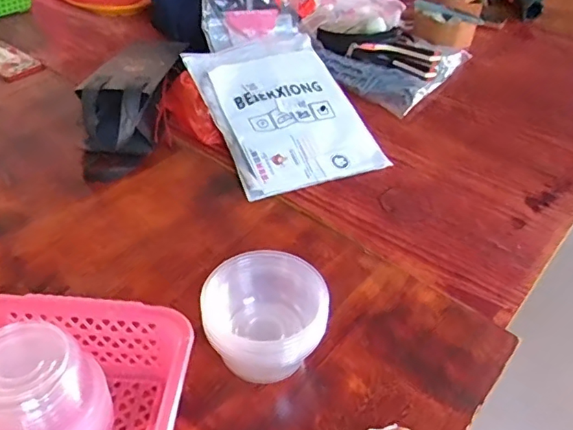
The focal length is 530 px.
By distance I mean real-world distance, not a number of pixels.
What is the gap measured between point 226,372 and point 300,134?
0.39 meters

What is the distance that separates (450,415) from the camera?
20.15 inches

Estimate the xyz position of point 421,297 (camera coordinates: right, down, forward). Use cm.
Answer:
(15.5, 9.5, 61.9)

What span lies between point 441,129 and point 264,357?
22.15 inches

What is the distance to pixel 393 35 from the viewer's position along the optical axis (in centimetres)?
96.9

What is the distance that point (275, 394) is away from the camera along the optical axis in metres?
0.53

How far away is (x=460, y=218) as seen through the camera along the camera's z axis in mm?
738

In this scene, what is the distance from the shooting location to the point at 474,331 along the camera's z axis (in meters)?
0.59

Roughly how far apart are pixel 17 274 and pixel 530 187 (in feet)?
2.34

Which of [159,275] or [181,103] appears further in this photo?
[181,103]

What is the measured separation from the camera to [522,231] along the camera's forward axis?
2.392 feet

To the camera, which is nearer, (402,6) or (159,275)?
(159,275)

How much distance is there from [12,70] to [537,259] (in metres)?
0.93

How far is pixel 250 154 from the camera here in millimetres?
764

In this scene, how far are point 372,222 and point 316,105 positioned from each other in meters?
0.23

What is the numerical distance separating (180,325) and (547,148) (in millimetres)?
682

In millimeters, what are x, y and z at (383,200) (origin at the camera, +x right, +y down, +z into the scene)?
(136, -20, 746)

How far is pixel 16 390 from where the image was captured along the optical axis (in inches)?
16.04

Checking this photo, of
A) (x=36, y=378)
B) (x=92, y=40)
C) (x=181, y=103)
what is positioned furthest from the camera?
(x=92, y=40)

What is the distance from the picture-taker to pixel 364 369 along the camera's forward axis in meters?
0.55

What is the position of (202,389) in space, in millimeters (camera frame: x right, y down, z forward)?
(-81, 169, 516)

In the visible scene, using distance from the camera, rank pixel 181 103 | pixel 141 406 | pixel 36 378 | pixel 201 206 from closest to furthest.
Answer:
pixel 36 378
pixel 141 406
pixel 201 206
pixel 181 103

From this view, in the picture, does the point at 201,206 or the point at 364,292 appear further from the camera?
the point at 201,206
